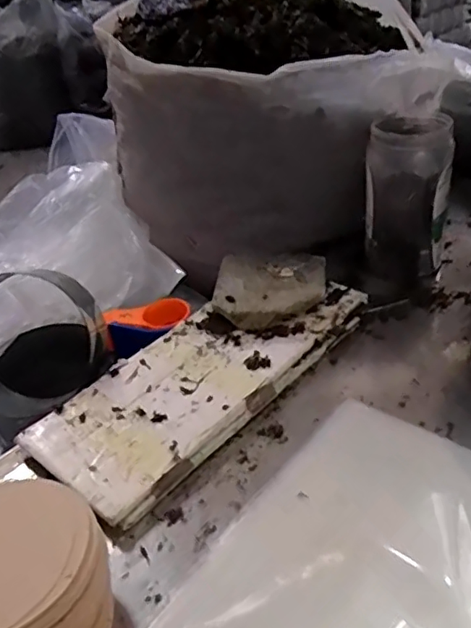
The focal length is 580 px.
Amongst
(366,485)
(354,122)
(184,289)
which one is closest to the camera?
(366,485)

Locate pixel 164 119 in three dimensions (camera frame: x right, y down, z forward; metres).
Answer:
(-0.116, -0.318, 0.944)

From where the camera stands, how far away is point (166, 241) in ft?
3.658

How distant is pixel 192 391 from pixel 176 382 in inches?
1.06

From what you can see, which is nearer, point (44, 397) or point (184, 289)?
point (44, 397)

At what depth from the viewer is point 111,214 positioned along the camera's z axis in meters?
1.107

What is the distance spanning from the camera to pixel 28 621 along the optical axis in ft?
1.379

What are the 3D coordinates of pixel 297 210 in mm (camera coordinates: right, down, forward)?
(105, -175, 973)

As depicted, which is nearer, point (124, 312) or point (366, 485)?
point (366, 485)

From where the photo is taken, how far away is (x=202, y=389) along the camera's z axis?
694 mm

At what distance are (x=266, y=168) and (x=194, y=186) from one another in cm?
14.0

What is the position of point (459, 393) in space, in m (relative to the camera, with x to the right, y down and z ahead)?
(0.257, 0.091, 0.668)

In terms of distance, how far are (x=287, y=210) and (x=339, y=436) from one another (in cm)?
47.0

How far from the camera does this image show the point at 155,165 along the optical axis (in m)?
1.048

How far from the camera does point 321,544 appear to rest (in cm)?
52.8

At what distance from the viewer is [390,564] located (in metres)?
0.504

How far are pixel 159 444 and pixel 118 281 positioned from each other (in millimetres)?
483

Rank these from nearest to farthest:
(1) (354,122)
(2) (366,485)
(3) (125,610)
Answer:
(3) (125,610) < (2) (366,485) < (1) (354,122)

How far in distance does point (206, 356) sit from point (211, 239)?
35.6 cm

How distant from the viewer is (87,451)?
63.4cm

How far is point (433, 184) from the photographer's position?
0.798m

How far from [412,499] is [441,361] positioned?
0.229 m

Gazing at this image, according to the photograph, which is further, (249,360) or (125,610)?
(249,360)
